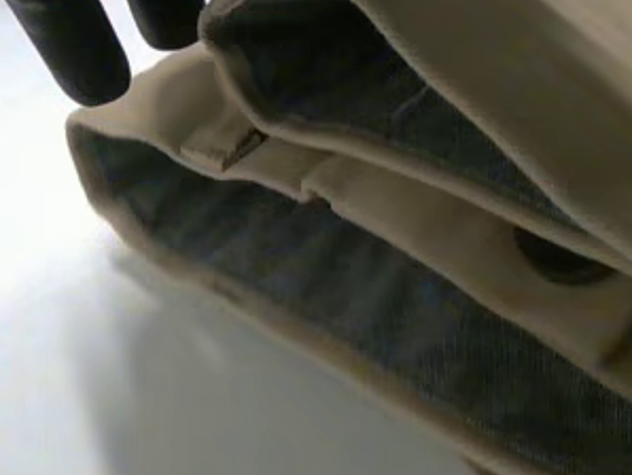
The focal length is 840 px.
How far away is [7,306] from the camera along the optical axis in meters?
0.370

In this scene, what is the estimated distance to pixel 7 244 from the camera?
1.325 ft

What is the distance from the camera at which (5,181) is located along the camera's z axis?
44.6cm

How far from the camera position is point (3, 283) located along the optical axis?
383 mm
